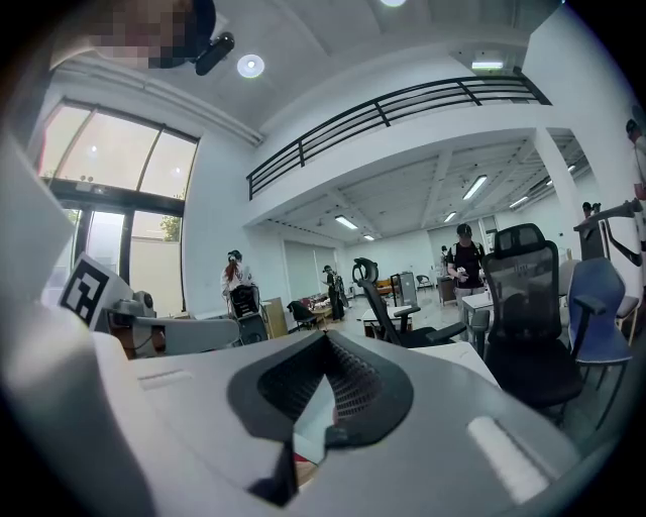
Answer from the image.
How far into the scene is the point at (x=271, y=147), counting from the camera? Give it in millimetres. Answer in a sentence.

Measured from the camera, the point at (x=271, y=147) is 3039 mm away.

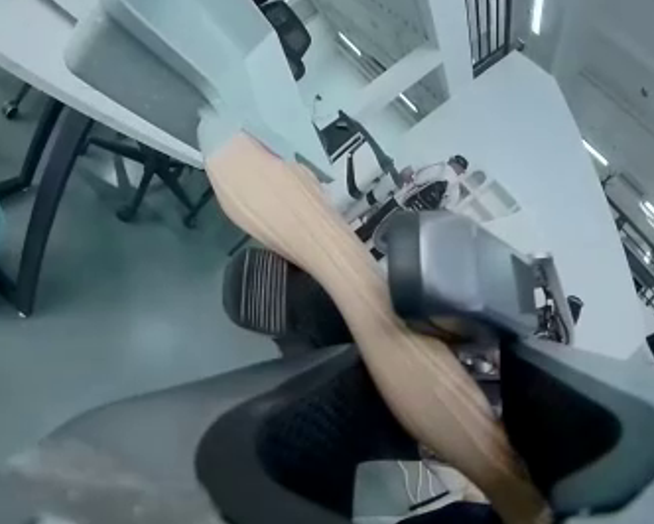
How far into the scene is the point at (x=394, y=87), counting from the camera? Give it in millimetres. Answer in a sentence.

Measured from the camera, the point at (x=394, y=87) is 2923 mm away.

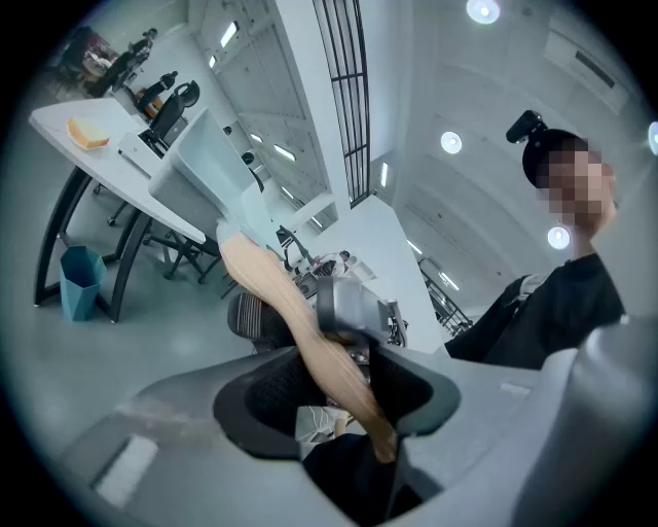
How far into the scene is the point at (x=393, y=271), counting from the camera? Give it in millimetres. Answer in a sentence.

Measured from the camera, the point at (x=393, y=271) is 3468 mm away.

